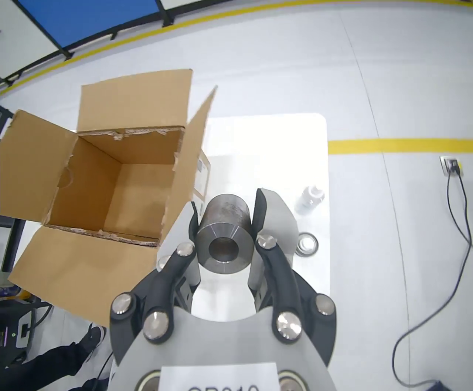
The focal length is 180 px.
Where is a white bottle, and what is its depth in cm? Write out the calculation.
Position in the image: (310, 199)
Endpoints: (300, 196), (316, 206)
Apparent span = √((316 − 300)² + (206 − 196)²) = 19 px
Physical span ≈ 3.5 cm
Distance from the camera = focal length × physical span ÷ apparent span = 180 × 3.5 ÷ 19 = 33.2 cm
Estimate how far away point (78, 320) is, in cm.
98.7
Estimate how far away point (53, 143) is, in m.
0.382
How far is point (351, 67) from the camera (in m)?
1.152
